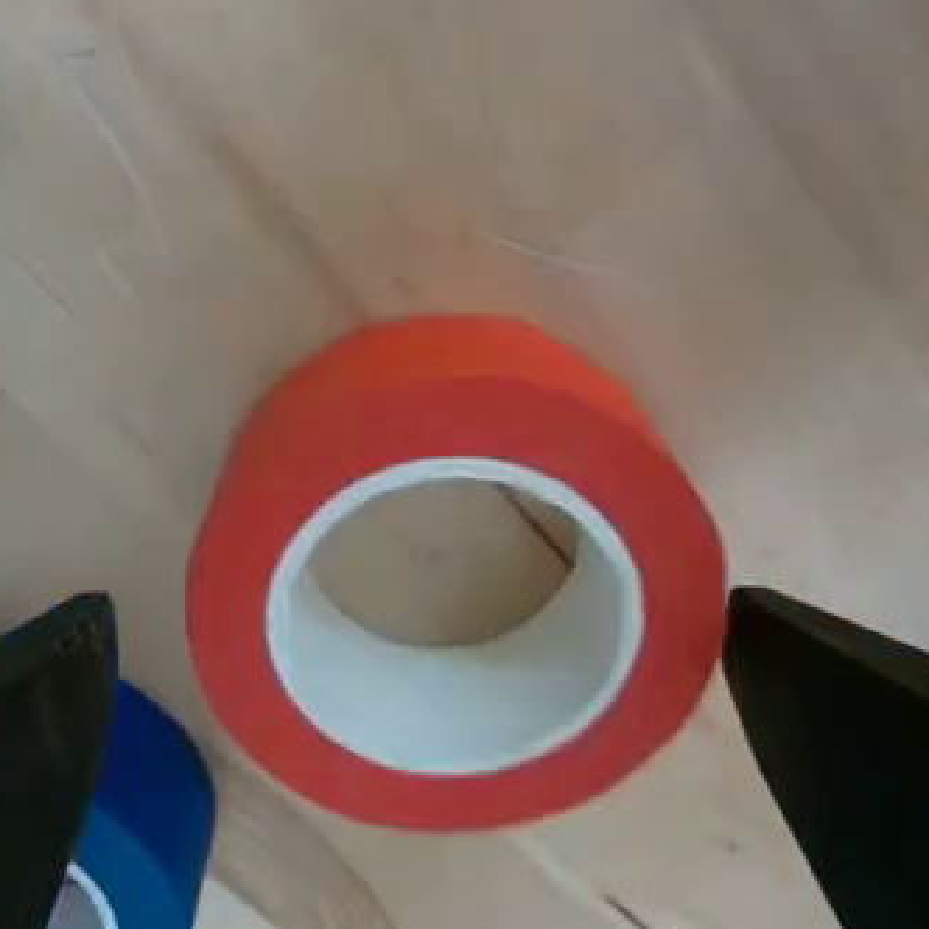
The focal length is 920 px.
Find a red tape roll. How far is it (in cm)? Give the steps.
Location: (471, 737)
Edge pixels: (302, 368), (584, 798)
Apparent span = √((584 - 302)² + (798 - 368)²) = 514 px
Actual span ≈ 6.6 cm
Depth = focal length · actual span / apparent span = 920 · 6.6 / 514 = 11.8 cm
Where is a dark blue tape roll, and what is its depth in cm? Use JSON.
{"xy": [149, 824], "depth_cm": 12.4}
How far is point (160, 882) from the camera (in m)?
0.123
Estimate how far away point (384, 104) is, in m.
0.102
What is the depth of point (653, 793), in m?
0.144
